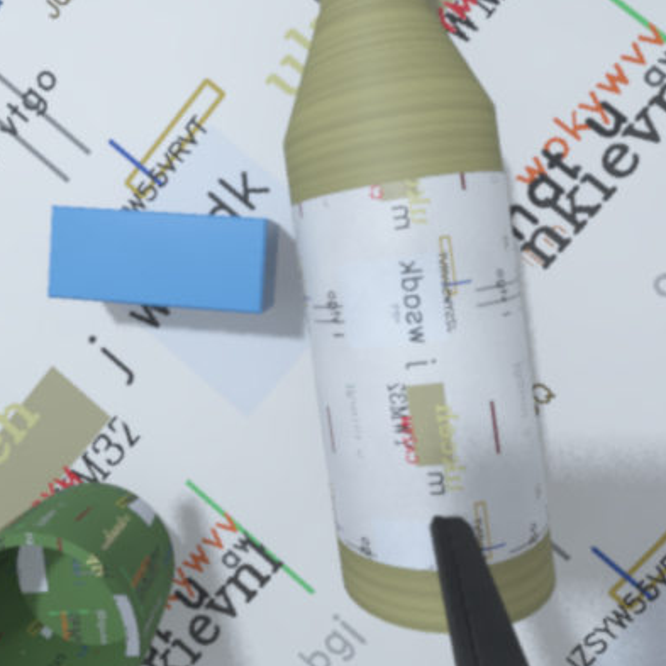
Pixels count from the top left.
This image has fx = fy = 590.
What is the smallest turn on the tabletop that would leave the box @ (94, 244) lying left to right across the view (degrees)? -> 4°
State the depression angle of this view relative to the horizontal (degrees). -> 83°
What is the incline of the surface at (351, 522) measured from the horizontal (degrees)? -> 55°
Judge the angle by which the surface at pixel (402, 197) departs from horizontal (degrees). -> 3°
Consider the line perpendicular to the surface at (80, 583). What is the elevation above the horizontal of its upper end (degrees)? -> 90°
